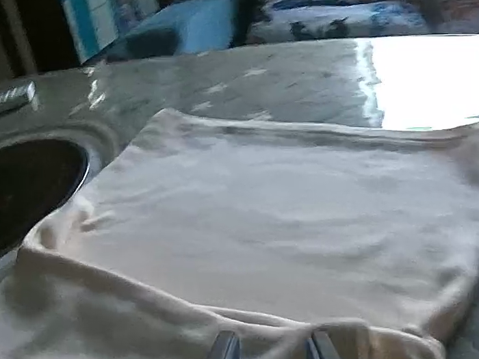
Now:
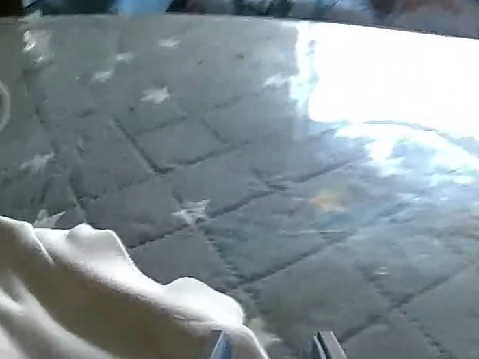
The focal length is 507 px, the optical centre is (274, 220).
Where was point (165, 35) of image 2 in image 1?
[251, 65]
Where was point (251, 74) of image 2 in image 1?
[340, 90]
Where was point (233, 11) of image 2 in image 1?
[294, 39]
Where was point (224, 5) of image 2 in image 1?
[284, 35]
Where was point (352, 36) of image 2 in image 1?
[423, 45]
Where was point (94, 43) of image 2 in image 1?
[182, 80]
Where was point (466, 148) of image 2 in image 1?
out of view
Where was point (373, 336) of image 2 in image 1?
out of view
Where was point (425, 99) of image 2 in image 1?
out of view
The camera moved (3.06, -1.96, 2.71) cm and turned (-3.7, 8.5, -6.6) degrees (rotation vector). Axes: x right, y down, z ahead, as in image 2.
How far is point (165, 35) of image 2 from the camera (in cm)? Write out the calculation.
Same point in image 1: (251, 65)
Lens distortion: too large to triangulate
Depth ~ 51.7 cm
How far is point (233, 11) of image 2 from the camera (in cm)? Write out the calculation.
Same point in image 1: (294, 39)
Lens distortion: too large to triangulate
Depth ~ 150.3 cm
